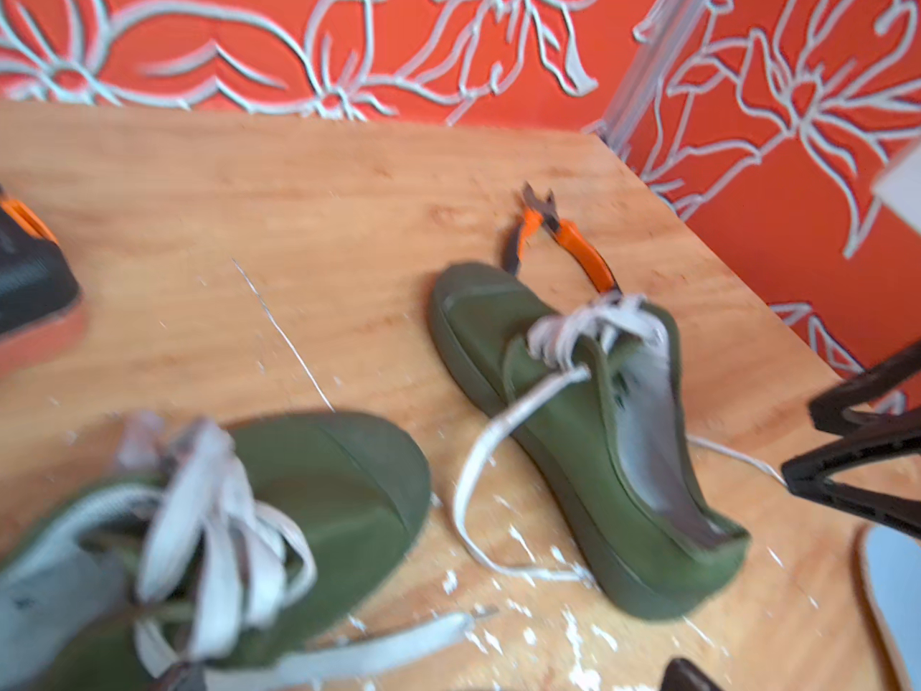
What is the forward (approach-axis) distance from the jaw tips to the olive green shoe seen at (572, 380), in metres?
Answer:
0.182 m
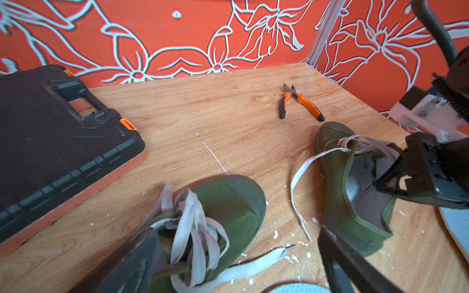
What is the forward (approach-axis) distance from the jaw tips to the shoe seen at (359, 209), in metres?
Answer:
0.107 m
